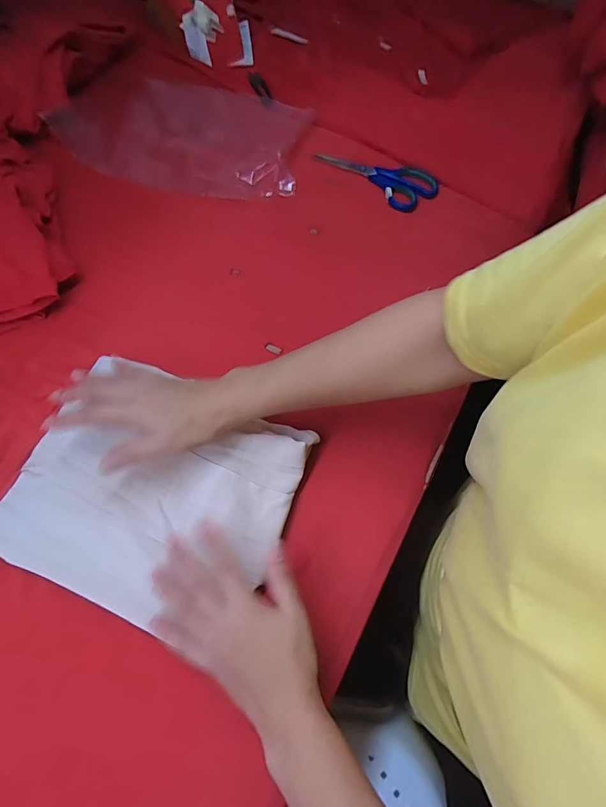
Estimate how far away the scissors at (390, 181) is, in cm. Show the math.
Edges: (316, 159), (434, 176)
Actual span parallel to the image plane ≈ 17.1 cm
Span in pixels = sqrt((434 - 316)^2 + (176 - 159)^2) = 119 px
Focal length ≈ 410 px
Depth = focal length * actual span / span in pixels = 410 * 17.1 / 119 = 58.9 cm
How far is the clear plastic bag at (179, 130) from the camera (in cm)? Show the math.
Edges: (44, 114), (289, 159)
Actual span parallel to the image plane ≈ 36.4 cm
Span in pixels = sqrt((289 - 44)^2 + (159 - 114)^2) = 249 px
Depth = focal length * actual span / span in pixels = 410 * 36.4 / 249 = 59.9 cm
